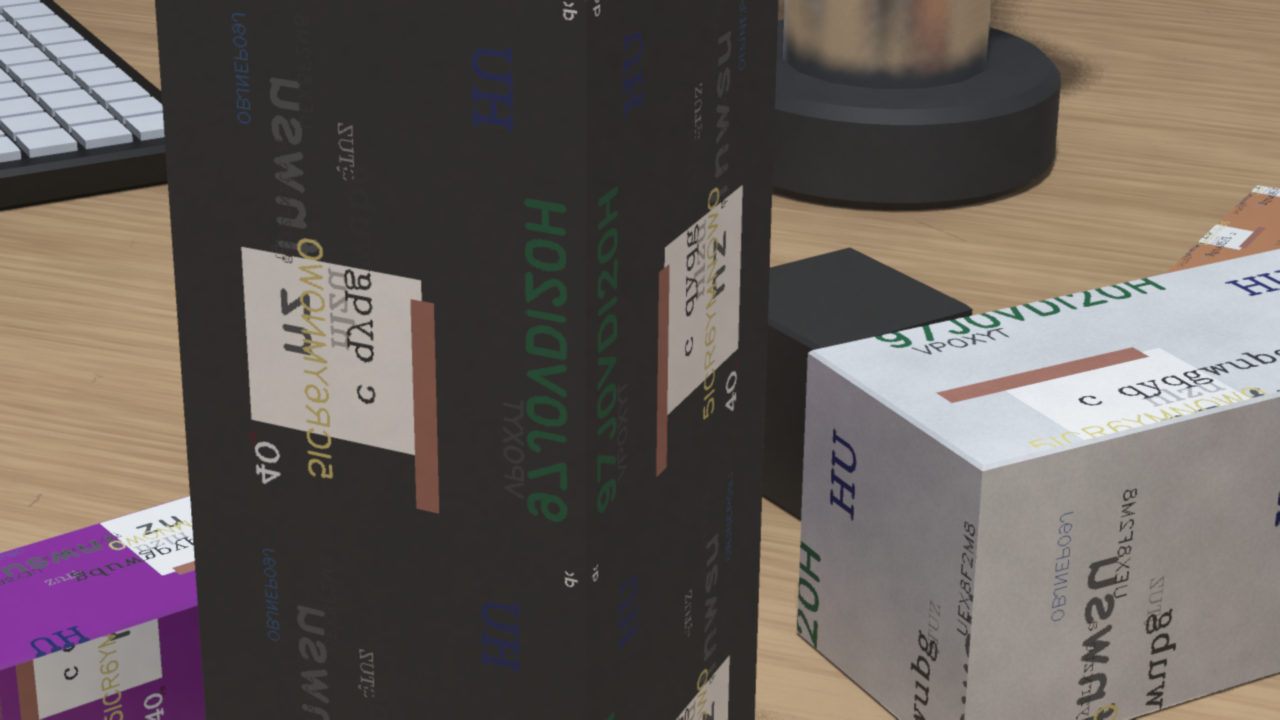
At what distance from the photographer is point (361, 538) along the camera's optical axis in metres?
0.403

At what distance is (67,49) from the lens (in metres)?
0.931

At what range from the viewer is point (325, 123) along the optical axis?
377mm

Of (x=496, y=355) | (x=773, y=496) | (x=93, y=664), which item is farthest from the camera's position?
(x=773, y=496)

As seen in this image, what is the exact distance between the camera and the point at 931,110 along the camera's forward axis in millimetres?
819

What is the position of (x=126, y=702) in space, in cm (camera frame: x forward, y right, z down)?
(50.7, -10.4, 6.9)

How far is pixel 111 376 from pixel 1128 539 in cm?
31.1

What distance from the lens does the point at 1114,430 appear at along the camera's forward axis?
51.3cm

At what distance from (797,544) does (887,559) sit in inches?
3.30

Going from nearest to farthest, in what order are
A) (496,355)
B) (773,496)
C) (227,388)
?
(496,355)
(227,388)
(773,496)

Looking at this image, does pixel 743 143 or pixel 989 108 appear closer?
pixel 743 143

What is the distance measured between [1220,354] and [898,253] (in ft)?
0.836

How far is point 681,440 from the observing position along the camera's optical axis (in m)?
0.415

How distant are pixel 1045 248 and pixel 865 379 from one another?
283 millimetres

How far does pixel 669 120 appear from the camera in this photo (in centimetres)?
38.6

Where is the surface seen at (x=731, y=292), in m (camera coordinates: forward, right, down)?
(0.424, 0.015, -0.011)

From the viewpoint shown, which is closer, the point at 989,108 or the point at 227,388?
the point at 227,388

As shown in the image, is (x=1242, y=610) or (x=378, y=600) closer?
(x=378, y=600)

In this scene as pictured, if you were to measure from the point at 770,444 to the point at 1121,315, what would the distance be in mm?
104

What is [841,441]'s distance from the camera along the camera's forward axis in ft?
1.783

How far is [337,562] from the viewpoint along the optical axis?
407 millimetres

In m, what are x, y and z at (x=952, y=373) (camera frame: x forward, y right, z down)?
(0.538, 0.067, 0.003)

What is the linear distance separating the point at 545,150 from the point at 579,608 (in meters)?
0.074
